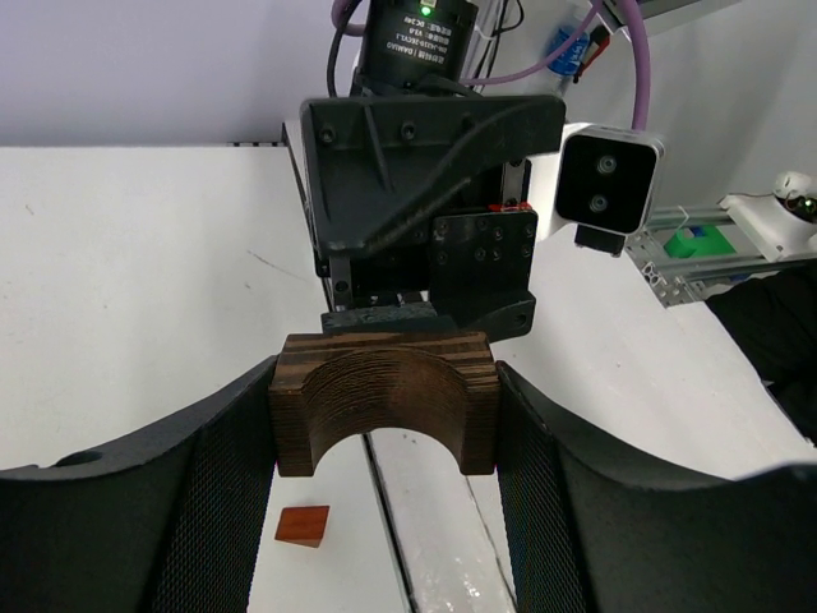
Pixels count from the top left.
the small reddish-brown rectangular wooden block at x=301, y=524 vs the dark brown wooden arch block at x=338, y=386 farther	The small reddish-brown rectangular wooden block.
